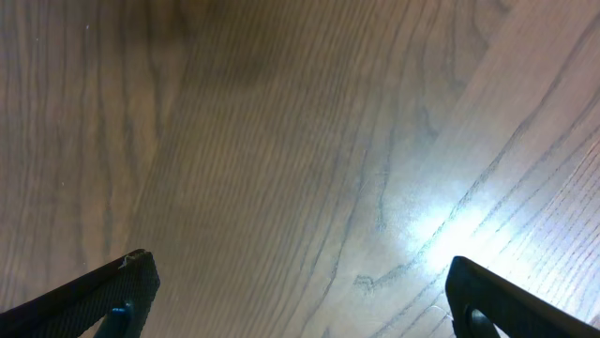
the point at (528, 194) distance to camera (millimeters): 218
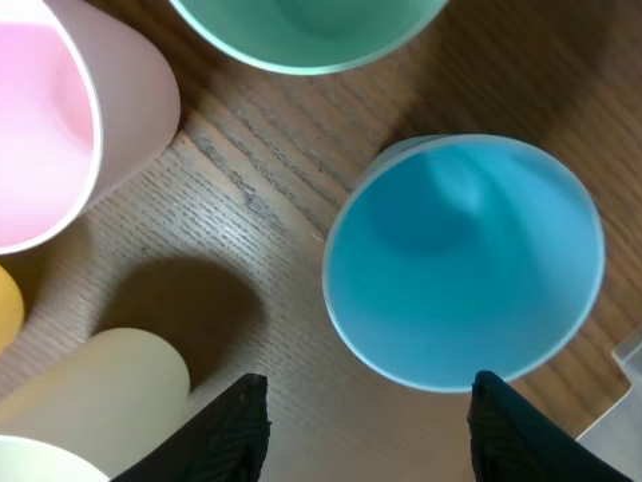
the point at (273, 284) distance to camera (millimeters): 216
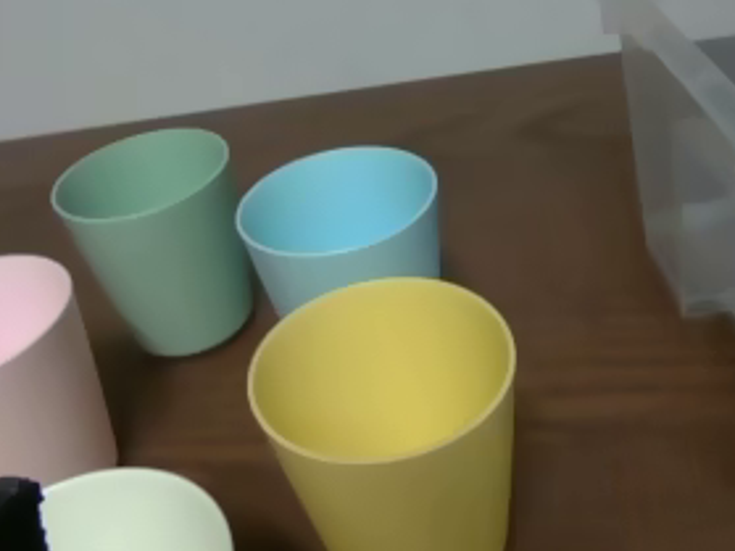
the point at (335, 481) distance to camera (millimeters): 227
